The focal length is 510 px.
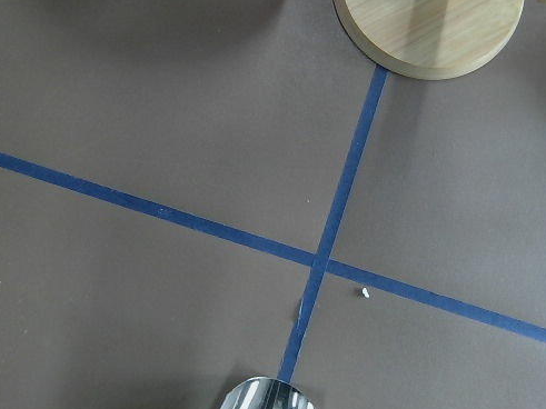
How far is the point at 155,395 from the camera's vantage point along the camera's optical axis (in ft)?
1.179

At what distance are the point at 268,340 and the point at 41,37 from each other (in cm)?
27.9

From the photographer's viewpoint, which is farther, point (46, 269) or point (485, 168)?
point (485, 168)

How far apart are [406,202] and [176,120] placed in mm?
182

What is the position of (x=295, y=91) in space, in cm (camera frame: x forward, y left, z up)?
(39.0, -1.7, 8.5)

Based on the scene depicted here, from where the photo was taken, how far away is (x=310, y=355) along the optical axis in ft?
1.207

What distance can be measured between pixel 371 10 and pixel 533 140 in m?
0.159

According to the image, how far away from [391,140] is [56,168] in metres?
0.248

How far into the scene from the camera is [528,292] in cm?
38.1

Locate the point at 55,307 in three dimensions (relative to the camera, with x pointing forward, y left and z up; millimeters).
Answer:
(363, 154, -73)

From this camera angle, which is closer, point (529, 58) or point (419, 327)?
point (419, 327)

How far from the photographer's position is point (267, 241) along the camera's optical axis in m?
0.376

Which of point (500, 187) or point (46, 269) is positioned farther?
point (500, 187)

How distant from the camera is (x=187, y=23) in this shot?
0.392 metres

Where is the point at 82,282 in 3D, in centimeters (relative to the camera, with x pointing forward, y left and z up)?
(36.6, 13.5, -5.6)

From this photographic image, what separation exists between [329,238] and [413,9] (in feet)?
0.604

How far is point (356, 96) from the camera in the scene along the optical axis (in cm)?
39.2

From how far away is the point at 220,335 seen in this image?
366 millimetres

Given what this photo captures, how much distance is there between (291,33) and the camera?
1.298ft

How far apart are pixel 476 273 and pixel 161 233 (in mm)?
234

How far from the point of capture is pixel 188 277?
37.0 centimetres
